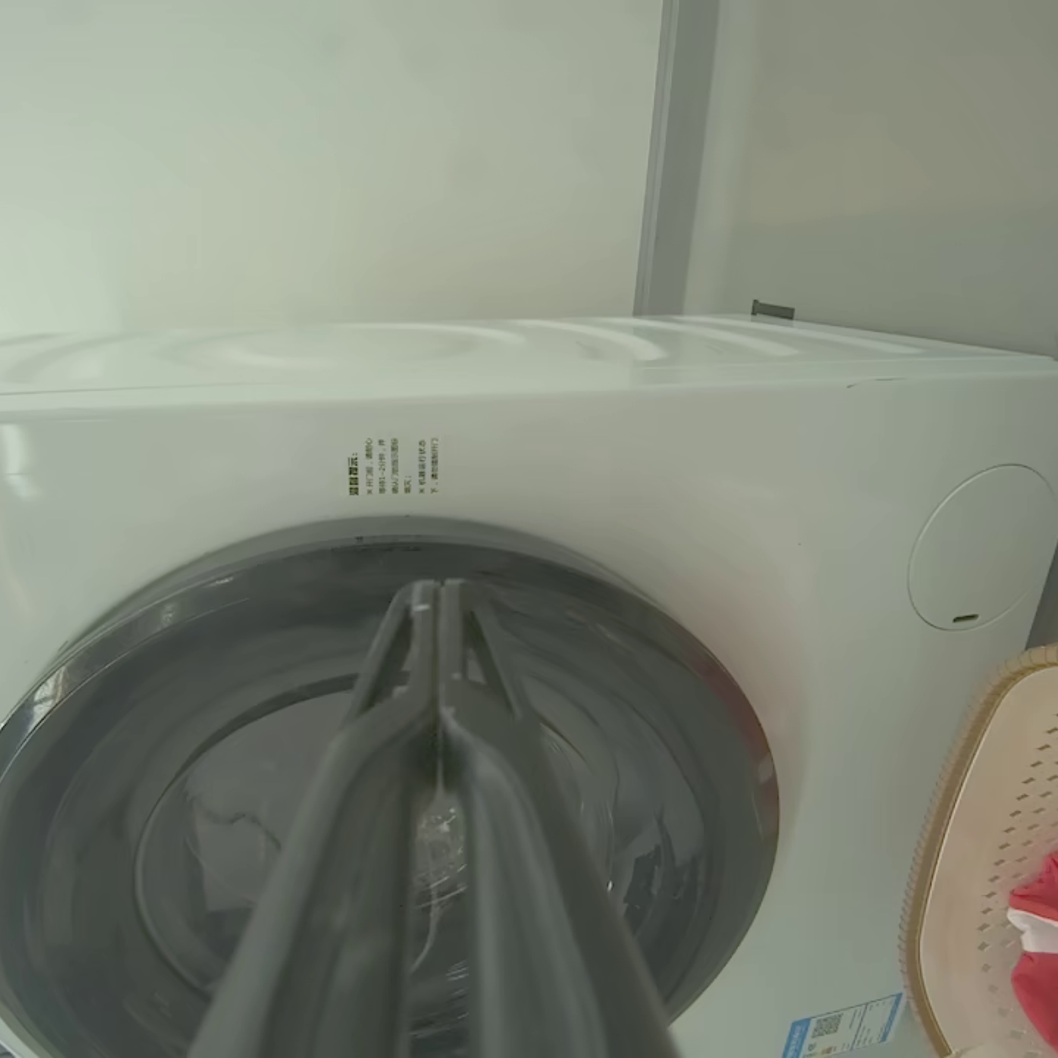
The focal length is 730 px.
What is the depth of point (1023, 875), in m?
0.45
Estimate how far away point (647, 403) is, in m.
0.37
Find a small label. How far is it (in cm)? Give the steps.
Pixel: (393, 465)
Endpoints: (345, 466), (442, 463)
Apparent size = sqrt((442 - 345)^2 + (466 - 463)^2) = 97 px
True size: about 4.7 cm
Distance = focal length * true size / apparent size = 730 * 4.7 / 97 = 35.4 cm
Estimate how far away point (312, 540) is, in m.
0.34
